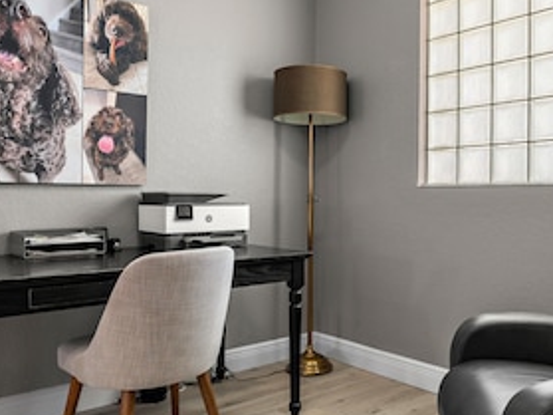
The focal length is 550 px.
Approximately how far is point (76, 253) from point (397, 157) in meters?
1.68

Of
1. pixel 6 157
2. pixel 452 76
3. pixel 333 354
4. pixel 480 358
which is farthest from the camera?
pixel 333 354

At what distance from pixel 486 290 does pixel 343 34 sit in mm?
1712

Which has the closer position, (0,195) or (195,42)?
(0,195)

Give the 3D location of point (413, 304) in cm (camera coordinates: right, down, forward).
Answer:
(74, 52, 288)

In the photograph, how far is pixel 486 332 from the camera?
5.77ft

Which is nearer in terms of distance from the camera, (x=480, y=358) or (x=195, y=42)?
(x=480, y=358)

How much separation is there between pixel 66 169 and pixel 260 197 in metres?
1.12

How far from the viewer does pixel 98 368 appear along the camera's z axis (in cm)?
184

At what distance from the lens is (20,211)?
2441 mm

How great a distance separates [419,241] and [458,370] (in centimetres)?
124

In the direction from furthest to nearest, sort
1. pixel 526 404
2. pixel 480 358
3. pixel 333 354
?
pixel 333 354 → pixel 480 358 → pixel 526 404

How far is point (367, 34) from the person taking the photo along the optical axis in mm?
3141

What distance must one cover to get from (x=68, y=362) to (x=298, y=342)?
984mm

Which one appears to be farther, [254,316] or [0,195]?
[254,316]

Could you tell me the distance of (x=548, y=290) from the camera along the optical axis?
2301 mm

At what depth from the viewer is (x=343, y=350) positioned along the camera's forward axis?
3253mm

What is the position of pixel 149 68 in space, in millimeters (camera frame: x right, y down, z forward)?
(-626, -693, 2795)

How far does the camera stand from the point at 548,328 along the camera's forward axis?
1.73 meters

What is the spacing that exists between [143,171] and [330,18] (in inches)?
59.9

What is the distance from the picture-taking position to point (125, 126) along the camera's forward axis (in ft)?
8.86

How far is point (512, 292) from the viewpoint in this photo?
8.00ft

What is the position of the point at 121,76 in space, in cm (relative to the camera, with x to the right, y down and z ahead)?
(-73, -63, 268)
